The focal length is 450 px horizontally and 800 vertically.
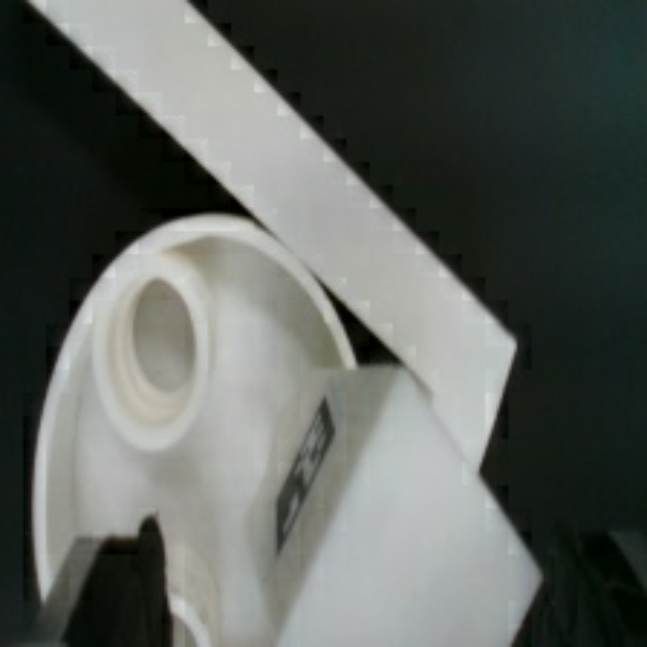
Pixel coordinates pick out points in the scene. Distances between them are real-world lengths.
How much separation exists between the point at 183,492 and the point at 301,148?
0.08 meters

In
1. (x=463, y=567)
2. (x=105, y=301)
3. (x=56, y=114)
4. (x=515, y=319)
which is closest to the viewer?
(x=463, y=567)

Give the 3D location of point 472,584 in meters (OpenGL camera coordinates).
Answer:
(0.026, -0.027, -0.084)

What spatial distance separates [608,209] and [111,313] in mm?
174

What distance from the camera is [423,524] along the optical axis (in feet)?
0.27

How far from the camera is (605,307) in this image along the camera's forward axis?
0.18 meters

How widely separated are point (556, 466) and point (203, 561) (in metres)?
0.14

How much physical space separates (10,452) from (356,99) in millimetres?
138

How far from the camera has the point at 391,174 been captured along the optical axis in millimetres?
163

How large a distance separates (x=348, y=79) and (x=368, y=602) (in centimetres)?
10.8

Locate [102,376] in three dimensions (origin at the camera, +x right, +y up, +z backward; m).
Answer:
(-0.063, -0.009, -0.128)

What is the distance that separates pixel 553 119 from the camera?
16.9 centimetres

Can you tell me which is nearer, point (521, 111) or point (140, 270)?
point (140, 270)

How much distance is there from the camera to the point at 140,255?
12.9cm

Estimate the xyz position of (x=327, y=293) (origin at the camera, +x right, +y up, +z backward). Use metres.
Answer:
(0.000, 0.004, -0.141)

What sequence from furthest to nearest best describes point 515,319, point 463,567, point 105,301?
1. point 515,319
2. point 105,301
3. point 463,567

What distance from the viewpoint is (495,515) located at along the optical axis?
0.274 feet

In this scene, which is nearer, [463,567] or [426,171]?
[463,567]

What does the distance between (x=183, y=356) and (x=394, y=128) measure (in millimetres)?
85

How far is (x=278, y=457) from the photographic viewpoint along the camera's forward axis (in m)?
0.15

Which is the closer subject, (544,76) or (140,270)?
(140,270)

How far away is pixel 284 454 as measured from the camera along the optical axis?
13.9 centimetres

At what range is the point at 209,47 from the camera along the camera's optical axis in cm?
12.5
